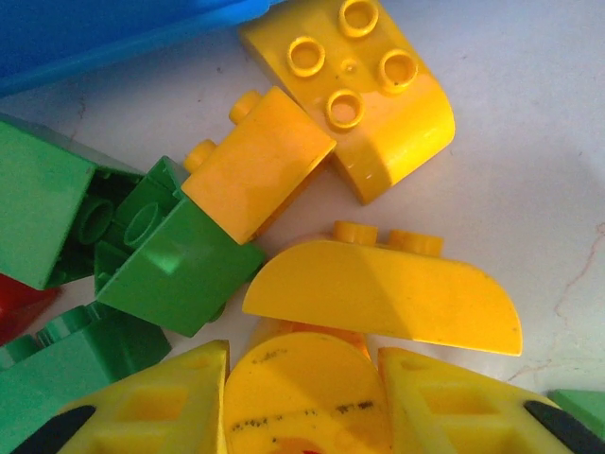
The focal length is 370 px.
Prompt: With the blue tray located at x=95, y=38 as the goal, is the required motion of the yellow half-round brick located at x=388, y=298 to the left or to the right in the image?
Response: left

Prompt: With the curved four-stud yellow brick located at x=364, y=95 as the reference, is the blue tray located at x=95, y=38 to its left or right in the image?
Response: left

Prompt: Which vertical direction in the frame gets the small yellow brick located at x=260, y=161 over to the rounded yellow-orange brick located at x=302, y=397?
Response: down

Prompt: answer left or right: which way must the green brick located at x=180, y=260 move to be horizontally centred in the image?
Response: right

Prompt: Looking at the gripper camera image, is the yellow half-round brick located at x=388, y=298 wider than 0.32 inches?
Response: Yep.

